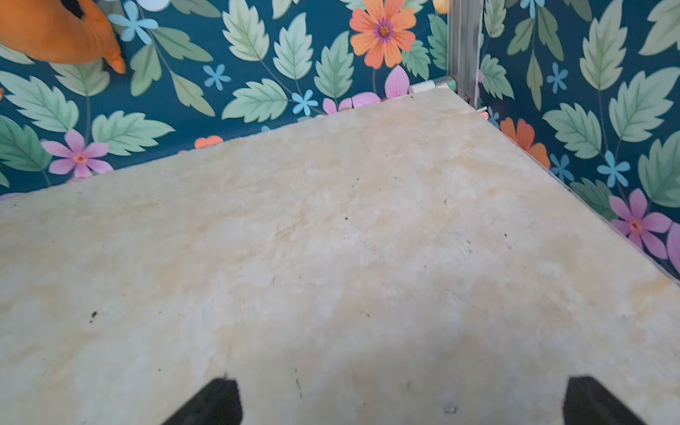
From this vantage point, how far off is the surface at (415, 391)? 0.204 meters
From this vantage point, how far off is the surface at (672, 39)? 0.215 meters
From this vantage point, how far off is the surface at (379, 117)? 0.448 meters
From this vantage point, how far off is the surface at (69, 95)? 0.401 meters
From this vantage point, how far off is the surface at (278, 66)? 0.425 meters
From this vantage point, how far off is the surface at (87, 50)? 0.345 meters
